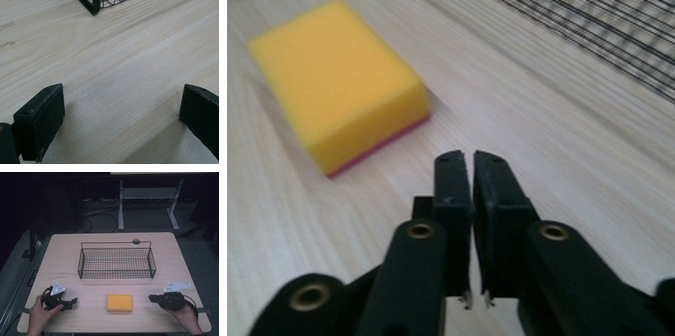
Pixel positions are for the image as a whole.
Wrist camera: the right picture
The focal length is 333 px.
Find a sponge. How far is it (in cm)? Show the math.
Location: (337, 81)
Opposite edges: (284, 112), (390, 47)
Apparent span = √((390 − 284)² + (112 − 47)²) = 124 px
Actual span ≈ 6.9 cm
Depth = focal length × actual span ÷ apparent span = 333 × 6.9 ÷ 124 = 18.5 cm
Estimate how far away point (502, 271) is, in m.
0.076
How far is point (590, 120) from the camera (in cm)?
17.9
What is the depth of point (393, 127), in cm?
18.4
